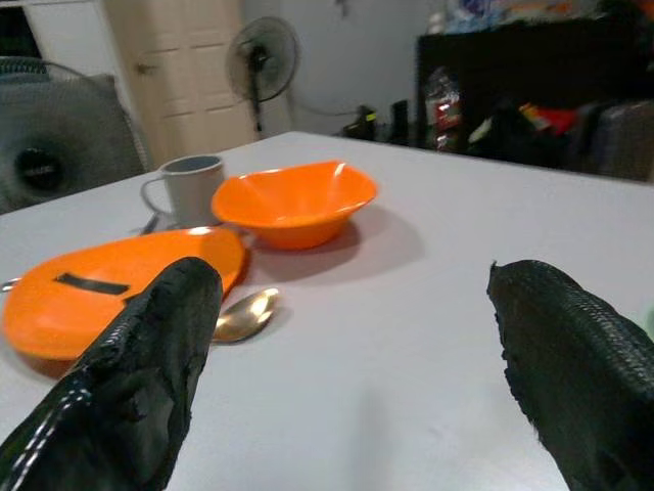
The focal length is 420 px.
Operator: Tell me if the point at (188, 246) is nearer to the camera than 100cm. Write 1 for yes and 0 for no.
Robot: 1
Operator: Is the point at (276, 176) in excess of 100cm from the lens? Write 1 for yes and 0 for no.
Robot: 0
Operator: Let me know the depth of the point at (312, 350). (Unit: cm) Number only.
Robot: 32.7
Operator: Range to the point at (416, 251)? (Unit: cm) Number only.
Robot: 45.0
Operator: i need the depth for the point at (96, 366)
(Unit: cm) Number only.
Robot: 6.0
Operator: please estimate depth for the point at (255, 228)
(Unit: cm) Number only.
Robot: 42.6
